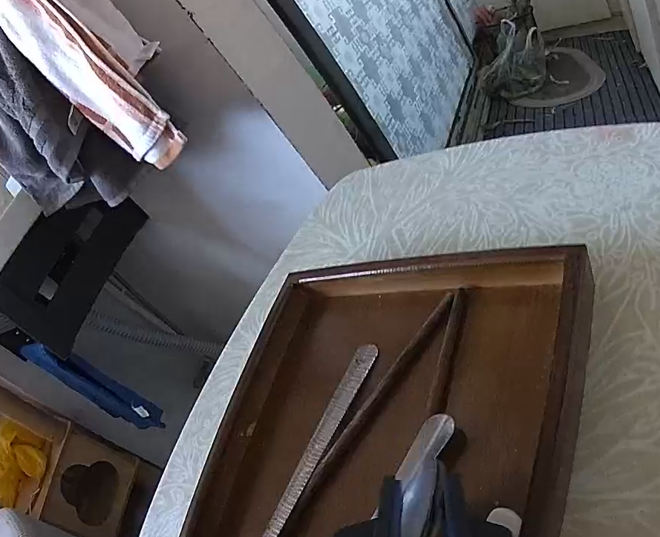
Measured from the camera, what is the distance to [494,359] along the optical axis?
0.183 m

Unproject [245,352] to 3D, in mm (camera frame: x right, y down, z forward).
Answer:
(-60, 56, 313)

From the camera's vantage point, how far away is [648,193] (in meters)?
0.206

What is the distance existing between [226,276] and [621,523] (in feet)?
3.018

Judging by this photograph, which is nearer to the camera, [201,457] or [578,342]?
[578,342]

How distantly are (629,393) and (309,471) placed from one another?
0.488 feet

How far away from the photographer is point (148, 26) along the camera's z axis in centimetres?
51.0

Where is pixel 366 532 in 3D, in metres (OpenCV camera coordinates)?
(0.006, 0.057, 0.087)

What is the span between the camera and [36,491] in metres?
0.865

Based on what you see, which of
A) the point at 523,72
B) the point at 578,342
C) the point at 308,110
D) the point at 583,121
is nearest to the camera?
the point at 578,342

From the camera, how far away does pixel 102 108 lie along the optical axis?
1.511ft

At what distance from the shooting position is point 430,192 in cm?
31.3

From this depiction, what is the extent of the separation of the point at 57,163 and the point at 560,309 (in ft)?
1.867

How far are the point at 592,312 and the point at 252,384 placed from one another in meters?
0.179

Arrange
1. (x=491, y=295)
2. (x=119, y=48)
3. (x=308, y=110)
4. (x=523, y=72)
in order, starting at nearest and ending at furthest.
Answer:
(x=491, y=295)
(x=119, y=48)
(x=308, y=110)
(x=523, y=72)

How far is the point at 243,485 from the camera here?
0.220 meters

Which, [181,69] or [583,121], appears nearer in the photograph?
[181,69]

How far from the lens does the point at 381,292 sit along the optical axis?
25.0 cm

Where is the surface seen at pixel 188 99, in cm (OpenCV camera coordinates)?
(-20.9, -24.9, 60.6)

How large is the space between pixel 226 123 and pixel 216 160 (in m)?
0.084

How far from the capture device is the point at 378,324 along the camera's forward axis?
23.7 cm

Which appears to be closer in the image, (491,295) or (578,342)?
(578,342)

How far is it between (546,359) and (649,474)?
64 millimetres
